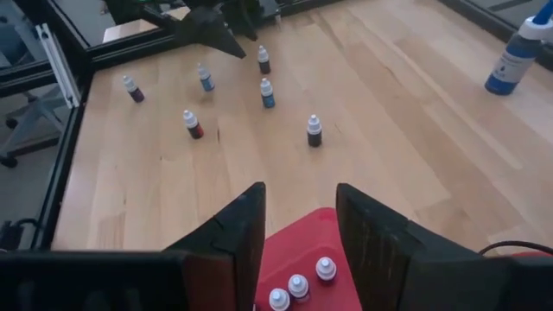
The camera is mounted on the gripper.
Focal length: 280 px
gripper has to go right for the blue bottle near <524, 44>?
yes
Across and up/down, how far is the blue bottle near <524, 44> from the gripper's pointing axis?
283mm right, 63mm up
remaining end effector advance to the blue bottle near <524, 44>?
259mm
